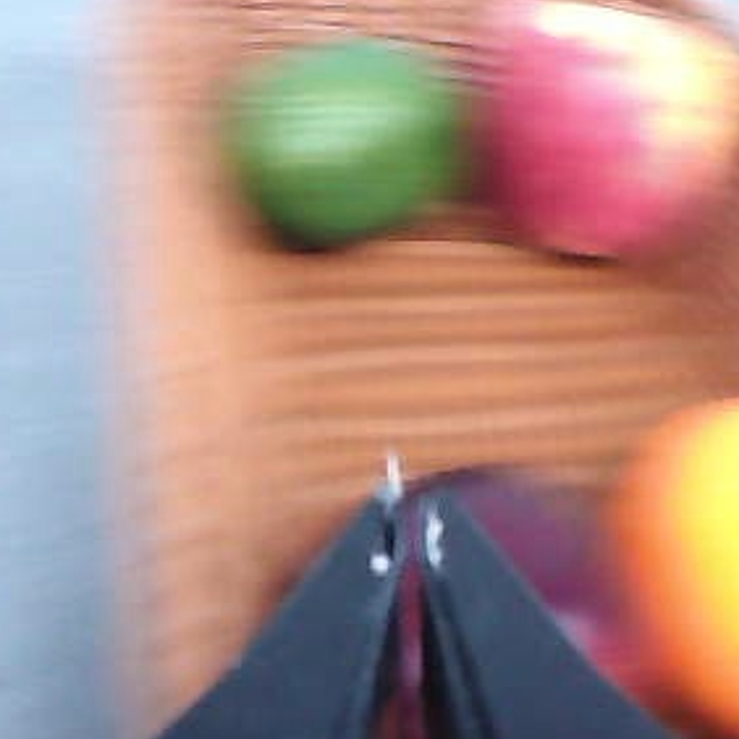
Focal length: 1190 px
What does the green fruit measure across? ~2.6 inches.
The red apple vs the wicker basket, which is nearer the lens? The wicker basket.
